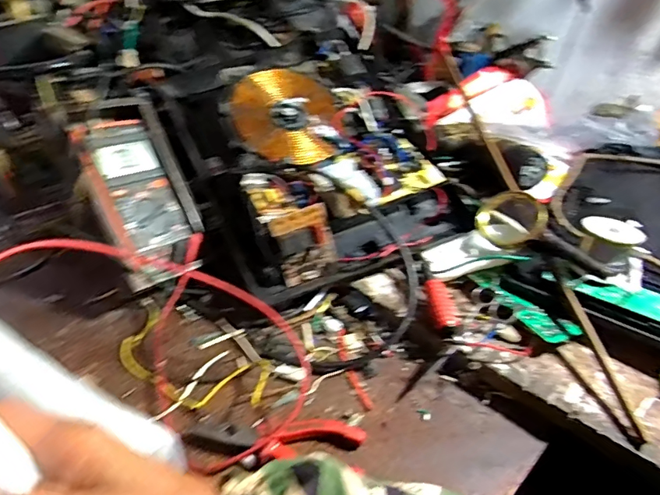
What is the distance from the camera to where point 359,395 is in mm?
454

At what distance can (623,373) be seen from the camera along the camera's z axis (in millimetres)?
455

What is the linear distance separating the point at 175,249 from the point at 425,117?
407 millimetres

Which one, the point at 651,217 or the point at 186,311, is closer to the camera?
the point at 186,311

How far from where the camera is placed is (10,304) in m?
0.512

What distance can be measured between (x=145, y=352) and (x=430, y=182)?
0.365 metres

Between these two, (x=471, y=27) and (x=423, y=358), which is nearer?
(x=423, y=358)

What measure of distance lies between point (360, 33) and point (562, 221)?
1.520 ft

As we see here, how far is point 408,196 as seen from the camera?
22.77 inches

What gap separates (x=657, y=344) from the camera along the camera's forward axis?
450 mm

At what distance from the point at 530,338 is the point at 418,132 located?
0.295 m

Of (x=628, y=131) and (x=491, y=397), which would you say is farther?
(x=628, y=131)

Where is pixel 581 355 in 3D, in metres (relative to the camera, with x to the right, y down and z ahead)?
(0.239, 0.103, 0.468)

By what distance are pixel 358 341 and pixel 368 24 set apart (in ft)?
1.818

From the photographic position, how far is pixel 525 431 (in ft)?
1.435

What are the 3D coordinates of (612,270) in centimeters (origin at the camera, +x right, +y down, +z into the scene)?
(28.7, 2.3, 49.9)

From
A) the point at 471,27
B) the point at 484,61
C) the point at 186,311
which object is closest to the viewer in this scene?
the point at 186,311

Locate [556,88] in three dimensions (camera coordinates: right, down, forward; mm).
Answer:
(408, -286, 883)

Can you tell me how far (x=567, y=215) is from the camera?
0.608 metres

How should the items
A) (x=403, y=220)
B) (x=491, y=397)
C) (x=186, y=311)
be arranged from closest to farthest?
(x=491, y=397), (x=186, y=311), (x=403, y=220)

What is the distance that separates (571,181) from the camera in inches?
25.28

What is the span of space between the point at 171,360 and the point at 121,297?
106mm

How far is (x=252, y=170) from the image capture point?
53.2cm
